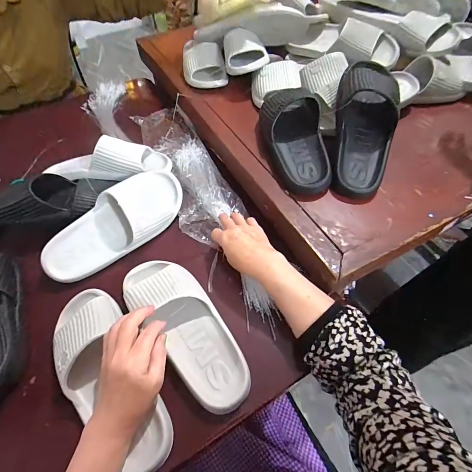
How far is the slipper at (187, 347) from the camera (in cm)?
42.9
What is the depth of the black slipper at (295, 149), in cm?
53.2
